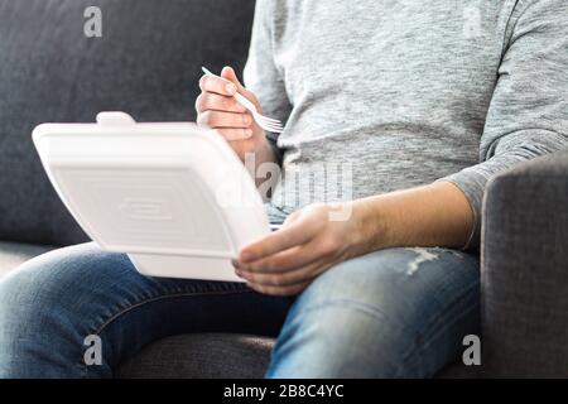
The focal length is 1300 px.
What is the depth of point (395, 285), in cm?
128.4
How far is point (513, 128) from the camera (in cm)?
152.4
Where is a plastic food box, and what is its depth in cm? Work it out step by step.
Location: (154, 193)
Endpoints: (33, 135), (255, 239)
Apparent span = √((255 − 33)² + (239 − 135)²) = 245 px
Physical span ≈ 25.0 cm
Depth = focal length × physical span ÷ apparent span = 1300 × 25.0 ÷ 245 = 132.7 cm
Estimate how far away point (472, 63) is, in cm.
159.2
